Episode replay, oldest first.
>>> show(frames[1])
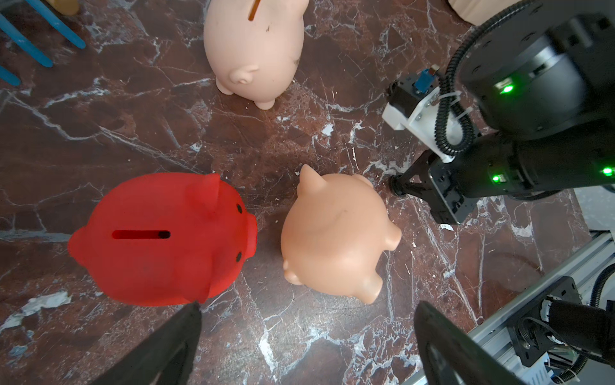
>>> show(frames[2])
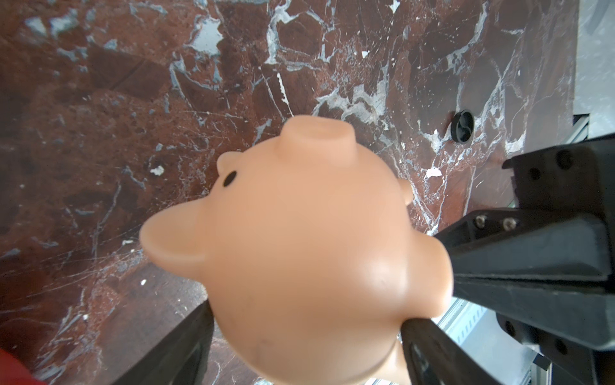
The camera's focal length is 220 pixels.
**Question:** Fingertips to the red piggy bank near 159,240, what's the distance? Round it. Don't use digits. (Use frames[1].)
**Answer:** Eleven centimetres

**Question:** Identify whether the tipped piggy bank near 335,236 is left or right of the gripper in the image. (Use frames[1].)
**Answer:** Right

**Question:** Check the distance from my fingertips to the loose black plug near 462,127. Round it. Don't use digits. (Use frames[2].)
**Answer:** Twenty-seven centimetres

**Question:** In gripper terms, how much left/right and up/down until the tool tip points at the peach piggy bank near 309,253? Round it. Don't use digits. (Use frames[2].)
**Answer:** Right zero centimetres; up four centimetres

